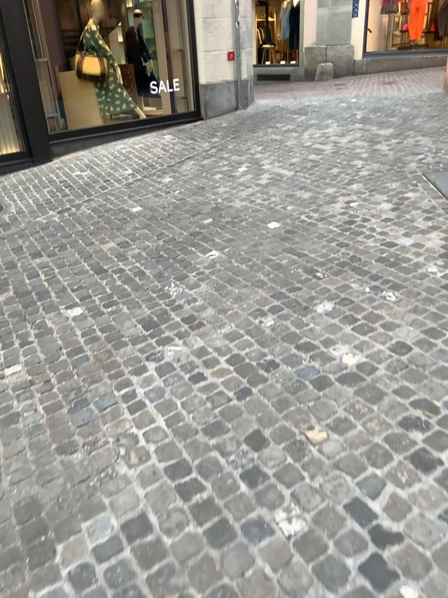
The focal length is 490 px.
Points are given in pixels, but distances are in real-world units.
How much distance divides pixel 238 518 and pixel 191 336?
3.71ft

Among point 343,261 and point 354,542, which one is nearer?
point 354,542

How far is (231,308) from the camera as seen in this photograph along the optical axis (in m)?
2.78

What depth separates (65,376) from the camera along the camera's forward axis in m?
2.45

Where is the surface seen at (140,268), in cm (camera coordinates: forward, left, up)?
(344, 58, 17)

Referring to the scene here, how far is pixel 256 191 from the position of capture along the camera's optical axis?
4.55 meters

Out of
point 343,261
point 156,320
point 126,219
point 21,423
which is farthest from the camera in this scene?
point 126,219

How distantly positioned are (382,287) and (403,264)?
1.05ft

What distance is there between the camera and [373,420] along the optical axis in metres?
1.89

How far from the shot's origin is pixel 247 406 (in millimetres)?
2064

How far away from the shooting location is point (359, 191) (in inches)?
164

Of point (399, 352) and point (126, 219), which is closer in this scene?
point (399, 352)

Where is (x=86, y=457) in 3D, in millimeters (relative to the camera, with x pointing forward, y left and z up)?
(1938, 535, -647)

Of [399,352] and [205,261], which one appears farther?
[205,261]

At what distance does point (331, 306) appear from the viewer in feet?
8.69

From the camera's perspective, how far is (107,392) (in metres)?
2.29

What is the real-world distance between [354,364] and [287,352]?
319 mm

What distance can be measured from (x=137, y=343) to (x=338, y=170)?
302cm

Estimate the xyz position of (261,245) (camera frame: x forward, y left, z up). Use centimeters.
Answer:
(349, -27, 33)

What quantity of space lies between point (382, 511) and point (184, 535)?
0.63m

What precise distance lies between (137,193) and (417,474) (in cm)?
399

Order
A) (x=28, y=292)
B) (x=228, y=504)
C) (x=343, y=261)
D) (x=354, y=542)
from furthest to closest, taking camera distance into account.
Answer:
(x=28, y=292)
(x=343, y=261)
(x=228, y=504)
(x=354, y=542)

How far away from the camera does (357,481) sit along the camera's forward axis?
166cm
